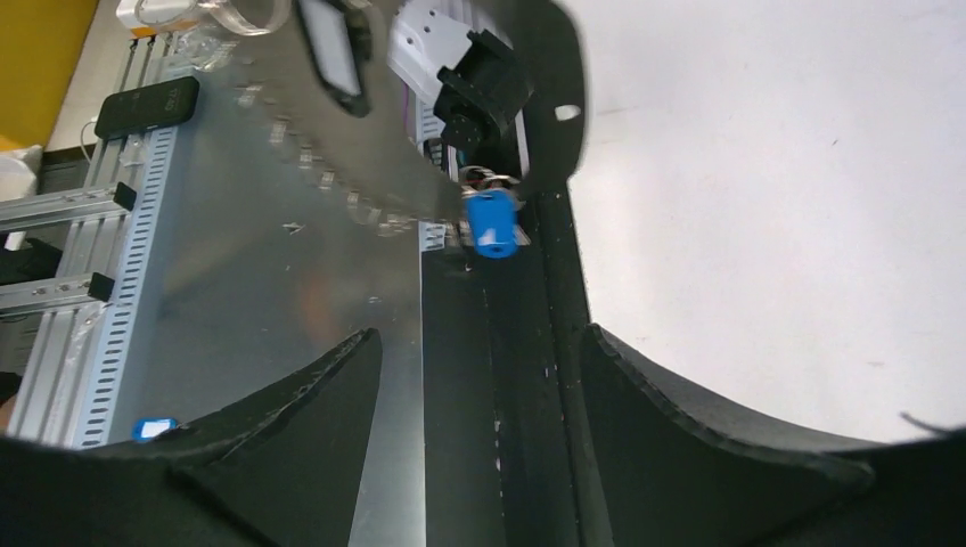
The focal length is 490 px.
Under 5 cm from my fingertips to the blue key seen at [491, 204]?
No.
